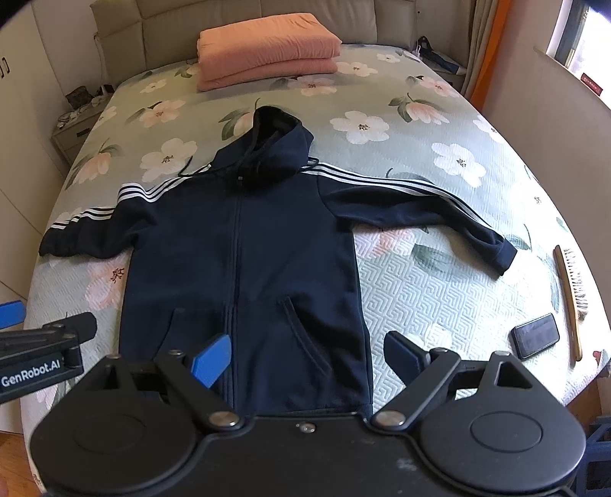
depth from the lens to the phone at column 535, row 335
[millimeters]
494 mm.

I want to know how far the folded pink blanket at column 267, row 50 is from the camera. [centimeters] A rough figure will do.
89 cm.

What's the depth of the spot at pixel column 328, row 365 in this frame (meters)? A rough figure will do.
0.47 m.

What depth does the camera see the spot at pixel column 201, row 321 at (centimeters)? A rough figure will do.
50 cm.

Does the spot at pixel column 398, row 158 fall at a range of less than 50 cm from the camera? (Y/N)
N.

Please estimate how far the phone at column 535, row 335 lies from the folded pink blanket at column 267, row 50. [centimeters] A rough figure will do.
130 cm.

